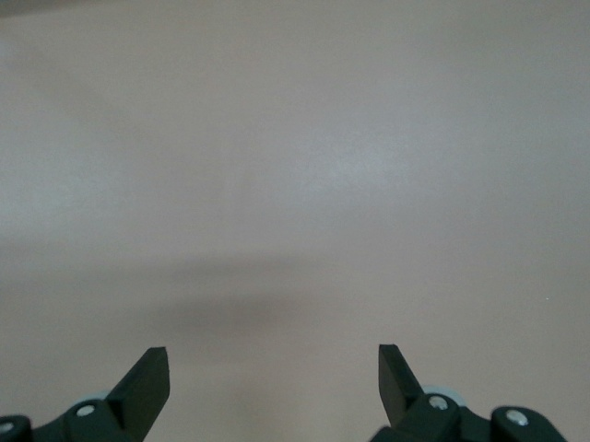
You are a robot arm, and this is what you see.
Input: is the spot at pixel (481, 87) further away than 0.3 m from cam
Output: yes
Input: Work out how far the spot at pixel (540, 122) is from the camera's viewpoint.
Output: 61.1 cm
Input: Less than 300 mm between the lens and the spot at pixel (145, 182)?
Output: no
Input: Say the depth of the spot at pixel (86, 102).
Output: 63.7 cm
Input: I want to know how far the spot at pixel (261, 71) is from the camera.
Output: 62.1 cm
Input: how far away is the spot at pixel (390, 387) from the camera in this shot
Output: 13.1 cm
